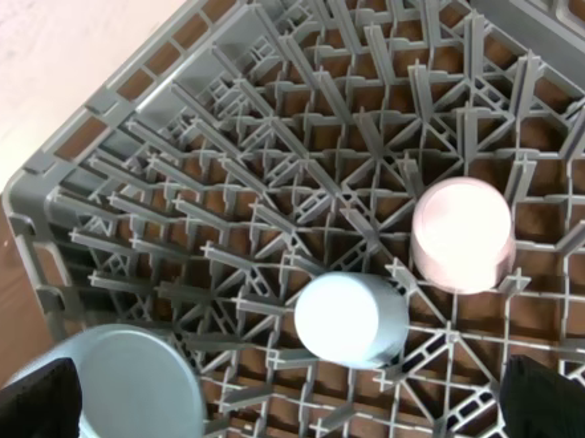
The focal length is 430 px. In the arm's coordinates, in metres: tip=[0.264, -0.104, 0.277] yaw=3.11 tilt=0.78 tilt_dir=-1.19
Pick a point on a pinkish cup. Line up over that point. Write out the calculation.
Pinkish cup: pixel (462, 234)
Spot straight below the gripper: (423, 367)
Offset right in the picture ~ 0.038 m
Offset up in the picture ~ 0.079 m
Picture right, in the arm's axes = (cos(yaw), sin(yaw)) = (cos(3.11), sin(3.11)) = (-1.000, 0.032)
Picture up, in the arm's axes = (-sin(yaw), cos(yaw)) = (-0.032, -1.000)
Move = offset right * picture right + offset up * picture up = 0.038 * (-1.000, 0.032) + 0.079 * (-0.032, -1.000) = (-0.041, -0.078) m
Goal = tip + move = (0.264, -0.104) + (-0.041, -0.078) = (0.223, -0.182) m
Length of the move = sqrt((-0.041)**2 + (-0.078)**2) = 0.088 m
Already lined up (within 0.02 m)? 0.088 >= 0.02, so no
